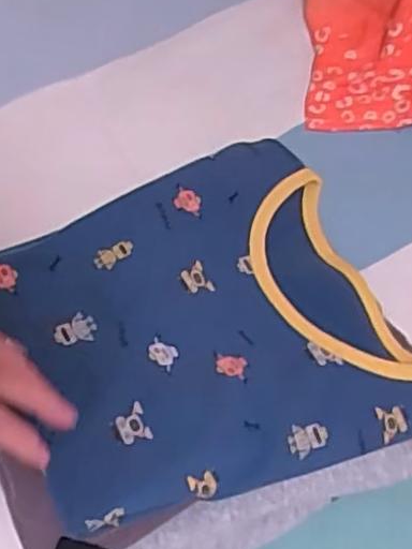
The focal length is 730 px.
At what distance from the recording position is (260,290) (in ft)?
1.753

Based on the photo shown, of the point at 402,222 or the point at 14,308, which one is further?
the point at 402,222

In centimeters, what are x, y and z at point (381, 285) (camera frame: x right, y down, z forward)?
(15.3, 1.0, 65.4)

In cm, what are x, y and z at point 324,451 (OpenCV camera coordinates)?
(7.7, 11.7, 48.3)

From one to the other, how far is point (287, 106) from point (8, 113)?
0.260 m

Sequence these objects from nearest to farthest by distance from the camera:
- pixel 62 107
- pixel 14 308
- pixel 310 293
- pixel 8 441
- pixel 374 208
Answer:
1. pixel 8 441
2. pixel 14 308
3. pixel 310 293
4. pixel 62 107
5. pixel 374 208

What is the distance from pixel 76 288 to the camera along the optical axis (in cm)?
50.3

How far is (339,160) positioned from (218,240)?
24.8 centimetres

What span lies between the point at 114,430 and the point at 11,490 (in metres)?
0.078

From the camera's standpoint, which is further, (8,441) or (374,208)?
(374,208)

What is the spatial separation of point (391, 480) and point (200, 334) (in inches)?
6.94

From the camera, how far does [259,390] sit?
48.3cm

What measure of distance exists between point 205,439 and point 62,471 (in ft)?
0.300

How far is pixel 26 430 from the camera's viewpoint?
396 millimetres

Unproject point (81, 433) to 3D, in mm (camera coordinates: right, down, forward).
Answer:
(-78, 99, 445)

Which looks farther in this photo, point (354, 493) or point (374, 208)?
point (374, 208)

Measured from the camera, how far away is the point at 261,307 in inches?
20.66

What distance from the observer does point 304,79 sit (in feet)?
2.304

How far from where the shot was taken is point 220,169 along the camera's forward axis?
1.894 feet

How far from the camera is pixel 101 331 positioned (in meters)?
0.488

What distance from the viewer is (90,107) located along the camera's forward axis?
0.666m

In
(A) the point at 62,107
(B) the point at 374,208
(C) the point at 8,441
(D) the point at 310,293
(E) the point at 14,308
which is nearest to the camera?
(C) the point at 8,441

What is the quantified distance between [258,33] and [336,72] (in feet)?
0.291
